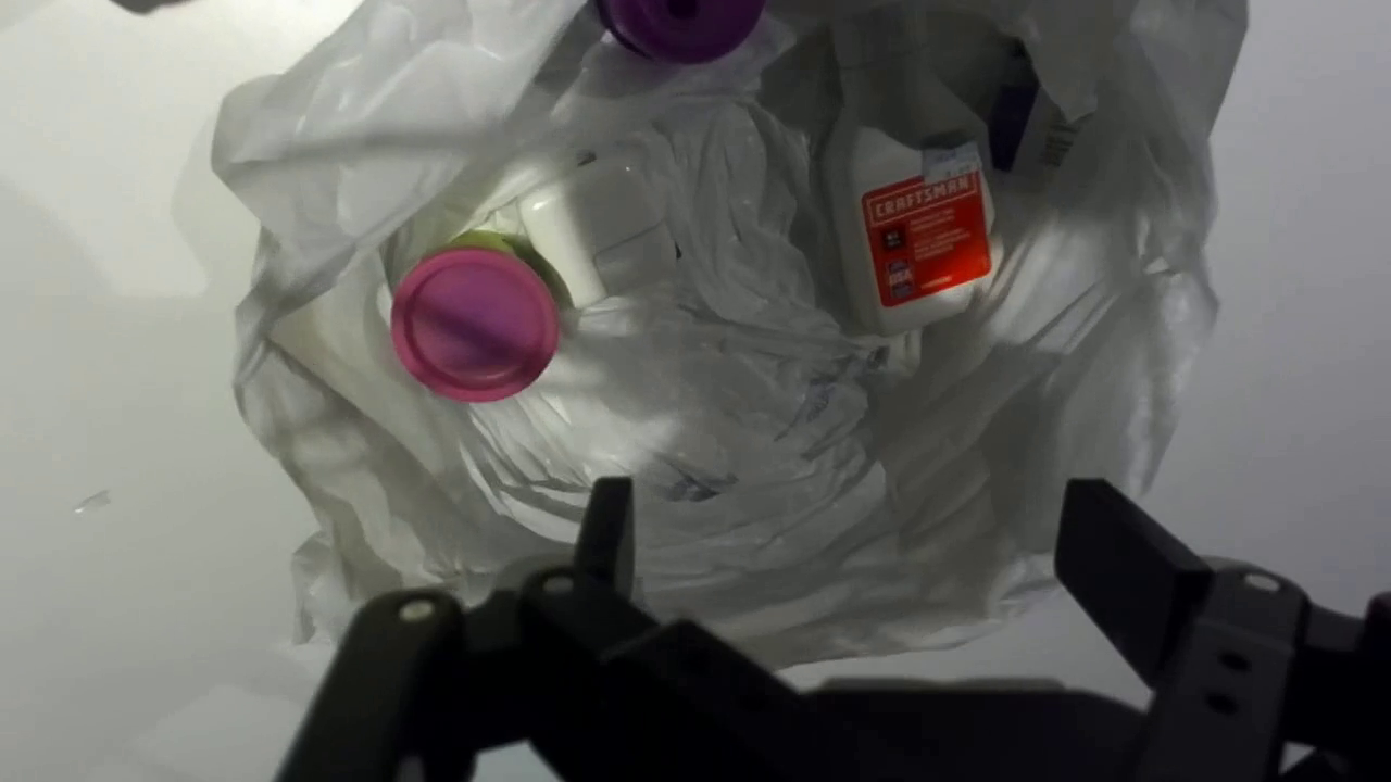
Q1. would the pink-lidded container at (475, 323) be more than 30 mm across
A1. yes

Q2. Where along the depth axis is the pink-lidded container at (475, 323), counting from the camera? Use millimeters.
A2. It's about 250 mm away.

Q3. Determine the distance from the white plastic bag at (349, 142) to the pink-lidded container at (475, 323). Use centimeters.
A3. 6.3 cm

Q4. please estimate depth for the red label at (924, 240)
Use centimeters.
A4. Looks like 29.0 cm.

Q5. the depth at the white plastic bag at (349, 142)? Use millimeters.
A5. Maybe 213 mm.

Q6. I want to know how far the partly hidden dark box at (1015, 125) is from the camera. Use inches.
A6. Estimated at 11.2 in.

